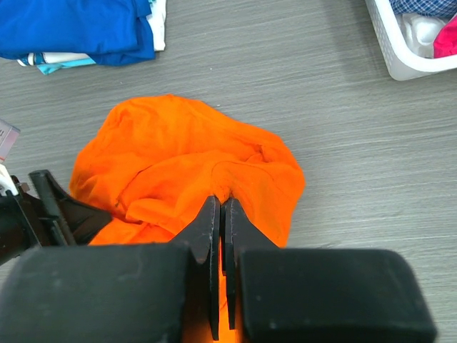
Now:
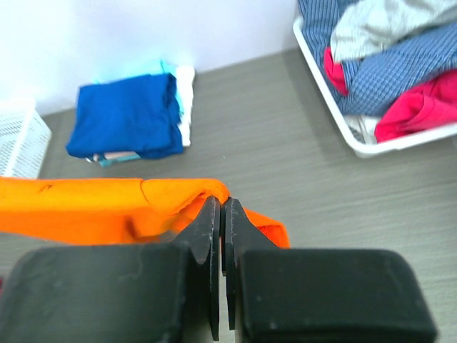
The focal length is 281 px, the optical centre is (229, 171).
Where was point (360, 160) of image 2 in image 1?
[394, 83]
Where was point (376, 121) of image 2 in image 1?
[437, 25]
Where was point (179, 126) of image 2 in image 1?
[149, 19]
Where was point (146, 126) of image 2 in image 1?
[99, 15]
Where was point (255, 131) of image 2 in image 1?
[254, 35]
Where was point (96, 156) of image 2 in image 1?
[31, 57]
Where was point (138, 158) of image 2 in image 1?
[92, 63]
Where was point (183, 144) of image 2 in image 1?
[156, 48]
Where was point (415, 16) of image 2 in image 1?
out of view
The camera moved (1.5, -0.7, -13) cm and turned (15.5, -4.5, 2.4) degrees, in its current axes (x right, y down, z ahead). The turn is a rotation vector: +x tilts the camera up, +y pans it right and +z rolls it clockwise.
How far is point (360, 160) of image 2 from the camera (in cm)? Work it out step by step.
Same point in image 1: (394, 83)
Lens distortion: small
Corrected for the turn = (394, 83) rotated by (-15.5, 4.5, -2.4) degrees = (414, 152)
Disparity in x = 414 - 360 = 54 px
Pixels from centre = 414 - 229 = 185 px
Depth = (focal length * move right - pixels from centre * move ahead) / disparity = (281 * 1.5 - 185 * (-13)) / 54 = (421.5 - (-2405)) / 54 = 2826.5 / 54 = 52.3 cm
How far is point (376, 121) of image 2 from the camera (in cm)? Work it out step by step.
Same point in image 1: (437, 25)
Lens distortion: small
Corrected for the turn = (437, 25) rotated by (-15.5, 4.5, -2.4) degrees = (445, 98)
Disparity in x = 445 - 376 = 69 px
Pixels from centre = 445 - 229 = 216 px
Depth = (focal length * move right - pixels from centre * move ahead) / disparity = (281 * 1.5 - 216 * (-13)) / 69 = (421.5 - (-2808)) / 69 = 3229.5 / 69 = 46.8 cm
